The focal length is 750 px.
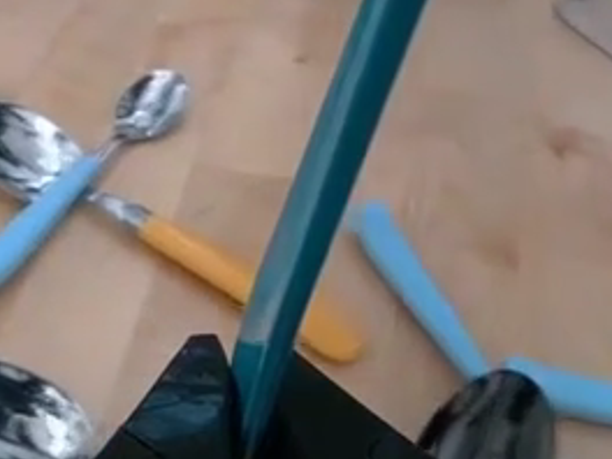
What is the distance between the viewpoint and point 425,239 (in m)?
0.33

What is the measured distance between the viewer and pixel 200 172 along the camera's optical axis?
0.34 metres

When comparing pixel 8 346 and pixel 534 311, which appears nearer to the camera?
pixel 8 346

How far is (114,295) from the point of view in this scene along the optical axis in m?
0.28

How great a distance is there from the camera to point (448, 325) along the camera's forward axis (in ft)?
0.97

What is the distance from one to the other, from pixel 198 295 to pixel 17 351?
0.07 m

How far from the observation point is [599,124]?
0.41 m

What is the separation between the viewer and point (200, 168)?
0.34m

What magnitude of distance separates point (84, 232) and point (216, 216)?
0.186 ft

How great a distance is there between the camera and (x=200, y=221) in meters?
0.32

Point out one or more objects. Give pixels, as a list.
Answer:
- blue-handled spoon (344,137)

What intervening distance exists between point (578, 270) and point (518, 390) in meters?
0.10

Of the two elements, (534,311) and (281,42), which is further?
(281,42)

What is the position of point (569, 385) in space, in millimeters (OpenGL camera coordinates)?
(90, -55, -287)

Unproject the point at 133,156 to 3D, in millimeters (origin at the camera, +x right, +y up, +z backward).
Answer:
(-79, 33, -335)

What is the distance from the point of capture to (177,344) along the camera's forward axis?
274 millimetres

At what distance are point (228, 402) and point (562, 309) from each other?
0.855 ft

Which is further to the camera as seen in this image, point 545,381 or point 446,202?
point 446,202
